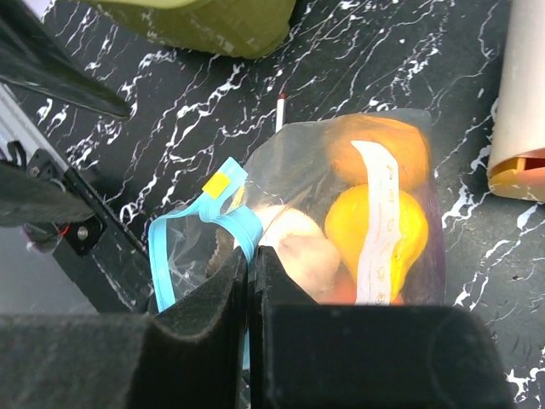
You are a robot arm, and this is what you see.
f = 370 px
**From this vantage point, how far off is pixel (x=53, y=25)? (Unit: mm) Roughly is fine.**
618 millimeters

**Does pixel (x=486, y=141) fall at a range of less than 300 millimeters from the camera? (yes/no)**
No

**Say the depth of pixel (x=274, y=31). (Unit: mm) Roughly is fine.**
429 millimeters

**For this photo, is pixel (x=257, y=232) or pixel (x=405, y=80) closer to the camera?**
Pixel (x=257, y=232)

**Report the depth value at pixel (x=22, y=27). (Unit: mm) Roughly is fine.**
159 millimeters

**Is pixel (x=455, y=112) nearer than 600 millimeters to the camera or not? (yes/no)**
Yes

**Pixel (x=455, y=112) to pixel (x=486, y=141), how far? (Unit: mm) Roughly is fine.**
43 millimeters

